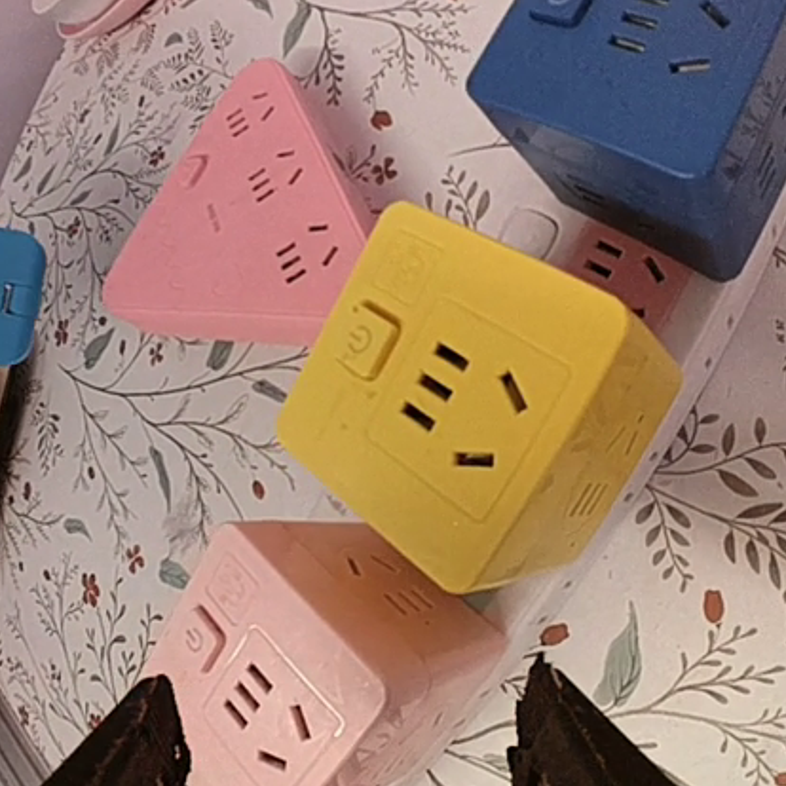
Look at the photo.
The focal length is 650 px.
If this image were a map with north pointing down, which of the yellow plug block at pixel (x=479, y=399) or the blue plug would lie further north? The yellow plug block
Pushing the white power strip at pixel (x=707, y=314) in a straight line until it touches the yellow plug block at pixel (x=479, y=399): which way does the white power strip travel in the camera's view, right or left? Left
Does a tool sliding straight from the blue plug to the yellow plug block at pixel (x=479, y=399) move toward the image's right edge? No
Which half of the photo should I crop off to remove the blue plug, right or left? Right
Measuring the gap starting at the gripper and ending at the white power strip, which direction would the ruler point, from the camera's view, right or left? Right
